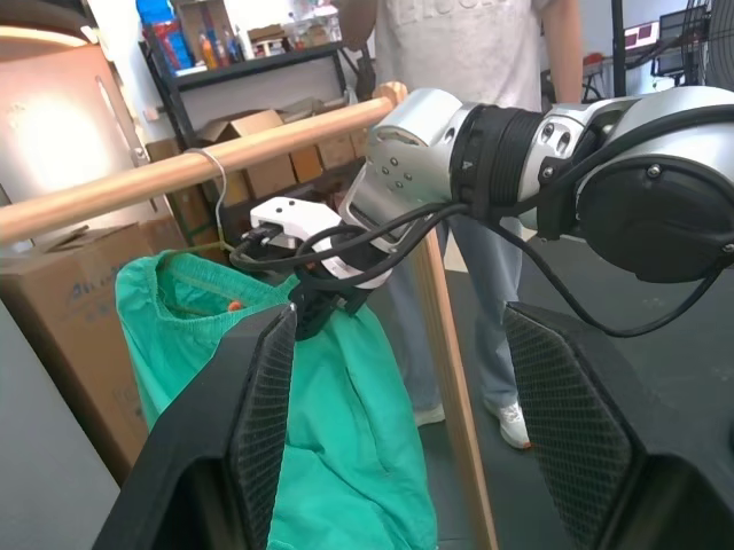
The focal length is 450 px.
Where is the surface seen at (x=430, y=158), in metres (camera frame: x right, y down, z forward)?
(0.037, -0.070, 0.267)

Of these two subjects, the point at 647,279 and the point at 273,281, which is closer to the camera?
the point at 647,279

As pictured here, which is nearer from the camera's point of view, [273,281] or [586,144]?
[586,144]

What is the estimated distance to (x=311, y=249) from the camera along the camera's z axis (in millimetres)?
322

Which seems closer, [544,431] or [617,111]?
[544,431]

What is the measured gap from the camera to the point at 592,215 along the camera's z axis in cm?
22.8

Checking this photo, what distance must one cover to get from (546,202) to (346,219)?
0.457 ft

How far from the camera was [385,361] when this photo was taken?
396 millimetres

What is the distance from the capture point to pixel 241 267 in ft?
1.059

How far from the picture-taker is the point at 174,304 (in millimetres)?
369

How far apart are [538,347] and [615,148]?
0.166 m

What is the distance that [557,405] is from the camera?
3.14 inches

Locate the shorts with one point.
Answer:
(333,447)

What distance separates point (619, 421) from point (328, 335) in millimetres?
330

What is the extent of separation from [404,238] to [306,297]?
0.090m

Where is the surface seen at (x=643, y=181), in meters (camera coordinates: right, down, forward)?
(0.124, -0.043, 0.201)

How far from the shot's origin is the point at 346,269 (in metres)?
0.325

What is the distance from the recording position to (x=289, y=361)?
97 millimetres
